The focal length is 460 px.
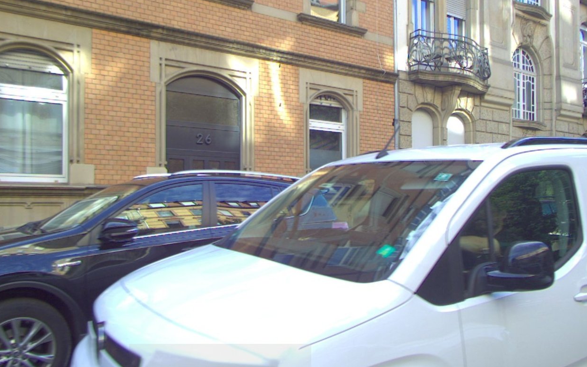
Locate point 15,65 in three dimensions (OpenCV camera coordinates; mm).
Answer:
(-4195, -1700, 6864)

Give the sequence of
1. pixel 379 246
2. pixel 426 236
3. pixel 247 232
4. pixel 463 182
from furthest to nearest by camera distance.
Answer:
pixel 379 246, pixel 247 232, pixel 463 182, pixel 426 236

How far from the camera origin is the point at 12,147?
709cm

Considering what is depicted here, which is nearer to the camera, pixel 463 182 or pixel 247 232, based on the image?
pixel 463 182

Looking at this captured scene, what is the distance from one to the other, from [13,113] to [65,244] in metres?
4.74

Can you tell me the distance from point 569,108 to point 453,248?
1512 centimetres

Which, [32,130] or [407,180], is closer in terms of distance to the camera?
[407,180]

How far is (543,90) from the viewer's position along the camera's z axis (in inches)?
577

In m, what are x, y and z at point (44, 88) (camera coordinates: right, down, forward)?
(-3.85, -1.41, 7.04)

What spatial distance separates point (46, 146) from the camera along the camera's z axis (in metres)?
7.36

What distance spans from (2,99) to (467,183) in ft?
24.1

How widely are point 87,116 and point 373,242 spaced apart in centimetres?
538

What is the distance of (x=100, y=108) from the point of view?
725cm

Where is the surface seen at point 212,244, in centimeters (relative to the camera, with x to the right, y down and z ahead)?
(-52, 38, 297)

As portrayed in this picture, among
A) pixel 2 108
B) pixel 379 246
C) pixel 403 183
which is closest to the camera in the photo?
pixel 403 183

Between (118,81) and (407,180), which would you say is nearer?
(407,180)

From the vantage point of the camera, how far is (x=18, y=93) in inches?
269

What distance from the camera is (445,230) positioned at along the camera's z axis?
1.95 m

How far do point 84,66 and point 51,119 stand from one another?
1.02 meters

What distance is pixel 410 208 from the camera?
335 cm

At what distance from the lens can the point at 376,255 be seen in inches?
137

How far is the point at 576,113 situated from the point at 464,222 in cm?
1589

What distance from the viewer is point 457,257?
268cm
